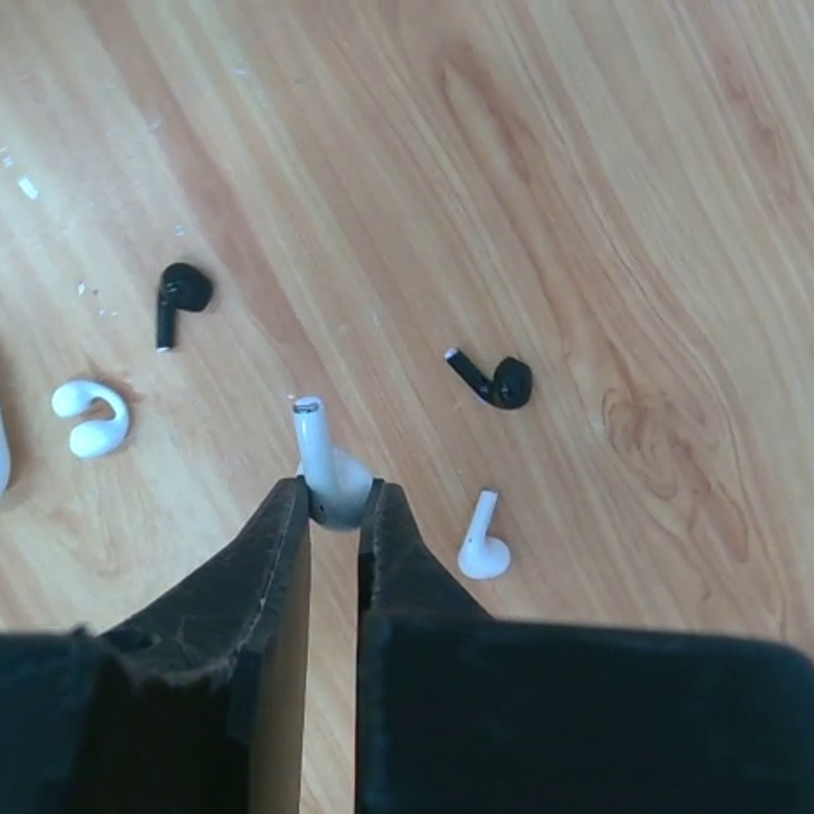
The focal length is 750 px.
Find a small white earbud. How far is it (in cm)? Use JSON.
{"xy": [96, 435], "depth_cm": 25.8}
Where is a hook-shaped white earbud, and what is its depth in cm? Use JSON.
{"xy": [336, 477], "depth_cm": 14.0}
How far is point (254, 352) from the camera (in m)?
0.265
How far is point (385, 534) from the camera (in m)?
0.111
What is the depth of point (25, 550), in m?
0.278
